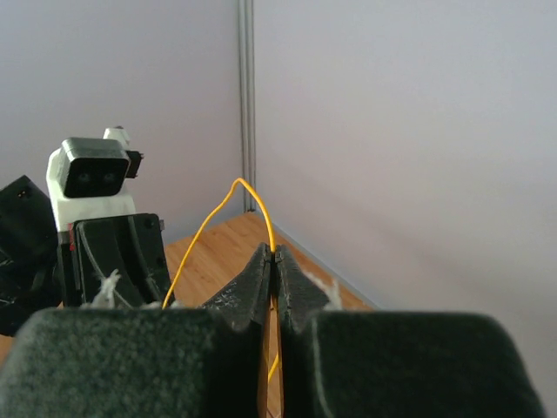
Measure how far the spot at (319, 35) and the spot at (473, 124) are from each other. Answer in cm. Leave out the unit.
35.6

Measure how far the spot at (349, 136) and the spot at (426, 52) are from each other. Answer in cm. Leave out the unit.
22.1

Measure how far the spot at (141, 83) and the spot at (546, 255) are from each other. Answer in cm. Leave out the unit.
83.3

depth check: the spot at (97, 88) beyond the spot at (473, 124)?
Yes

